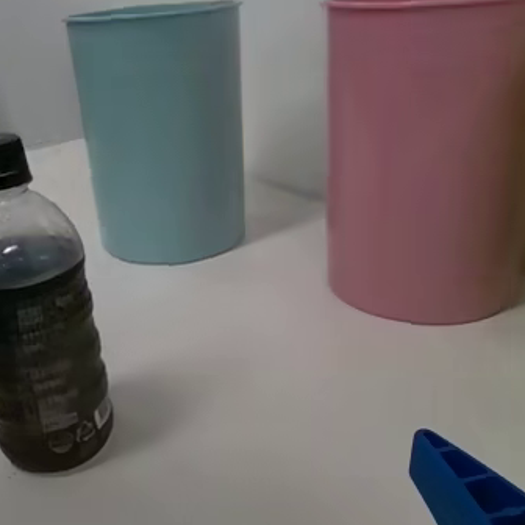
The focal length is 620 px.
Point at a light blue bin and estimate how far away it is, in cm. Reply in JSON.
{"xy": [161, 111], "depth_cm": 51.6}
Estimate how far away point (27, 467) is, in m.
0.346
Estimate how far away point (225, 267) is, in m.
0.572
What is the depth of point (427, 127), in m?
0.391
